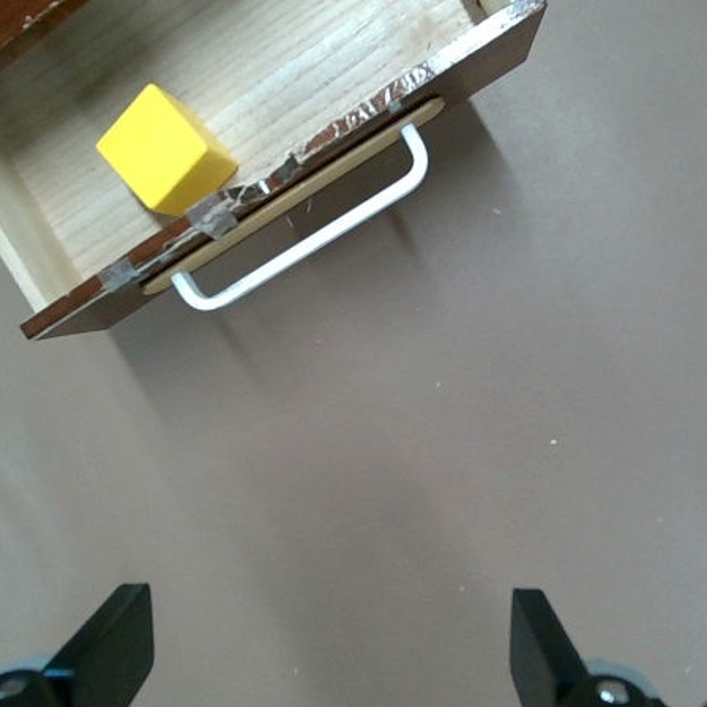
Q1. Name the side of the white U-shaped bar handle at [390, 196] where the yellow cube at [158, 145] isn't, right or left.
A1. right

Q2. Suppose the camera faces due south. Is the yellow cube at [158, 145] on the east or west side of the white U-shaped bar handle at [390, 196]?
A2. east

